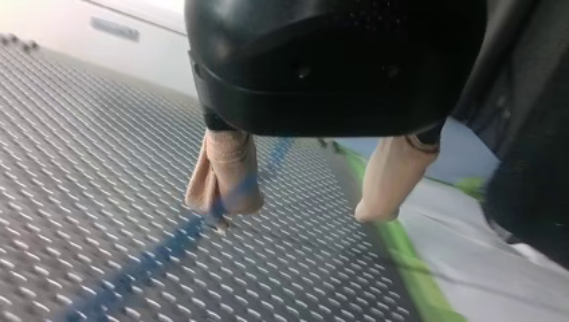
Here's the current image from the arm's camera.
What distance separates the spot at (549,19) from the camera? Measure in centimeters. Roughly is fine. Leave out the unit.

102

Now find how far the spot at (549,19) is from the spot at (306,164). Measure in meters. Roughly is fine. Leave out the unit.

0.83

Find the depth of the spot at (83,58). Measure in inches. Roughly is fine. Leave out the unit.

27

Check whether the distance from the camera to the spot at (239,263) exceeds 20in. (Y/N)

N

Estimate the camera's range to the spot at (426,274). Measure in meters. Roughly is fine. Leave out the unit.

0.44

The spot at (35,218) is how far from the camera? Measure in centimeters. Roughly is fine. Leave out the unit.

30

